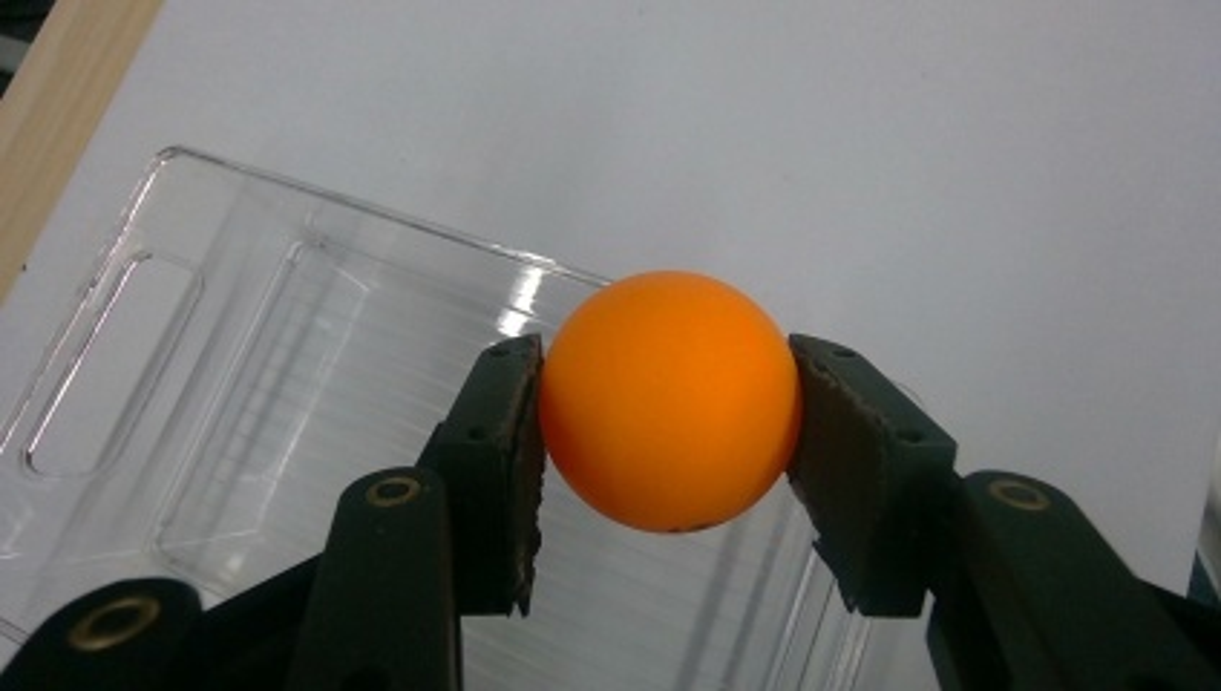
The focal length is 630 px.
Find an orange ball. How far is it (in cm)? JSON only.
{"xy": [672, 387], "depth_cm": 7.3}
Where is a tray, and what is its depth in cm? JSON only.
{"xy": [280, 323], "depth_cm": 28.1}
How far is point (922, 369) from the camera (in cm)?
24.2
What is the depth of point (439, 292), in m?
0.27
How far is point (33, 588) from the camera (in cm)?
27.3
